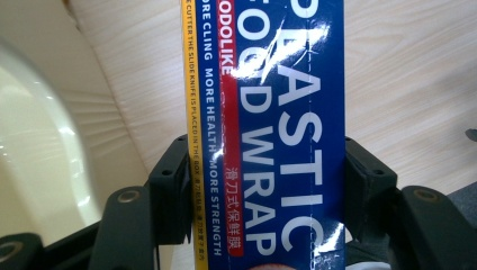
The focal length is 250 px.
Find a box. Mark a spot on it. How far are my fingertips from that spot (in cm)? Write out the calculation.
Where the fingertips would meet: at (259, 151), depth ≈ 11.4 cm
Box: at (263, 45), depth ≈ 7.9 cm
Ahead = object depth - fingertip depth = 7.9 - 11.4 = -3.5 cm
Right of the fingertips ≈ -0.1 cm
Down from the fingertips ≈ -3.6 cm
Distance = √(ahead² + right² + down²) = √((-3.5)² + (-0.1)² + (-3.6)²) = 5.0 cm
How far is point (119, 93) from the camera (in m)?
0.28
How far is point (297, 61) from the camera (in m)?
0.08
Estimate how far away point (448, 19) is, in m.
0.32
